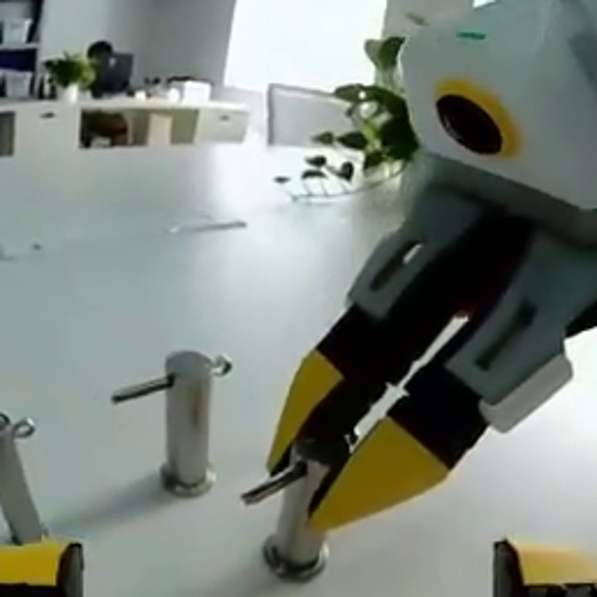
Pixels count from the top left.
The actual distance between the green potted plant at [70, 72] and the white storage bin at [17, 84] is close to 196.3 cm.
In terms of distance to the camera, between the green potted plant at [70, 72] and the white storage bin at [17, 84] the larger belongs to the white storage bin.
